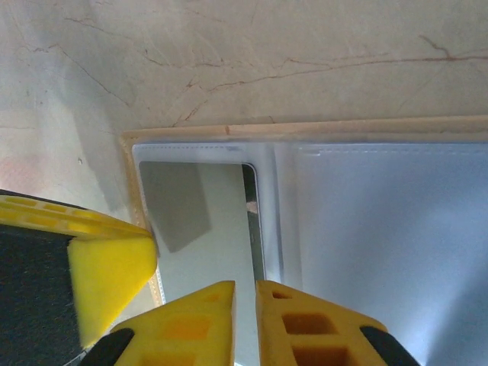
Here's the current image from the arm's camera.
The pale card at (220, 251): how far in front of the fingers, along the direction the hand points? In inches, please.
1.2 inches.
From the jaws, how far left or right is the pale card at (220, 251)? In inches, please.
0.4 inches to the left.
